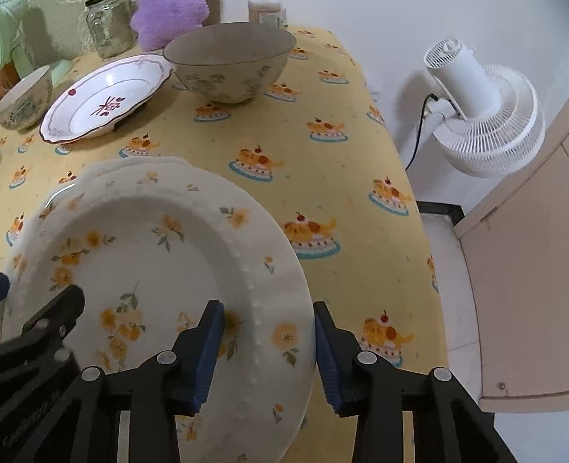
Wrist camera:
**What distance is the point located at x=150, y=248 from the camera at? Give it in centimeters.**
About 13.5 cm from the camera.

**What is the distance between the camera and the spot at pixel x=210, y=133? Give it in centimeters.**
That's 22.2 cm.

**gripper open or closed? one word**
Open

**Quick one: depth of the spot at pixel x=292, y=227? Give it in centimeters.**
18.4 cm, roughly.

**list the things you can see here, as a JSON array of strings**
["black gripper fingers", "large floral plates", "white plate with a dark red rim", "metal bowls", "glass jar", "purple fuzzy object", "patterned yellow tablecloth", "white fan"]

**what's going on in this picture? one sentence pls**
A black gripper is at the edge of some large floral plates on a table with a patterned yellow cloth, with bowls and another plate behind and a white fan off to the right.

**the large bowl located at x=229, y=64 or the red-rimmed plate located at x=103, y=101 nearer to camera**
Looks like the large bowl.

